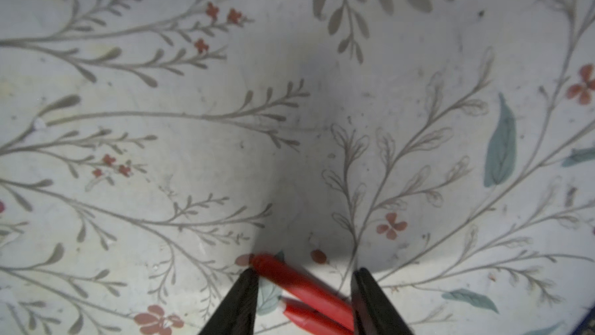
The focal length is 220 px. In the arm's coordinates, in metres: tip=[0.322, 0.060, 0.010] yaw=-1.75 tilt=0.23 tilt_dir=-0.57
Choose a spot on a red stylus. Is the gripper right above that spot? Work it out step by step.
Red stylus: at (270, 269)
Going straight down, the gripper lands at: (310, 278)
Gap right in the picture: about -0.016 m
Gap up in the picture: about 0.006 m
Picture right, in the arm's axes = (cos(yaw), sin(yaw)) = (cos(-1.75), sin(-1.75)) = (-0.178, -0.984)
Picture up, in the arm's axes = (-sin(yaw), cos(yaw)) = (0.984, -0.178)
Move = gap right * picture right + gap up * picture up = -0.016 * (-0.178, -0.984) + 0.006 * (0.984, -0.178) = (0.009, 0.015) m
Goal = tip + move = (0.322, 0.060) + (0.009, 0.015) = (0.331, 0.075) m
Distance to move = sqrt(0.009^2 + 0.015^2) = 0.017 m
Lined up (within 0.02 m)? 0.017 < 0.02, so yes
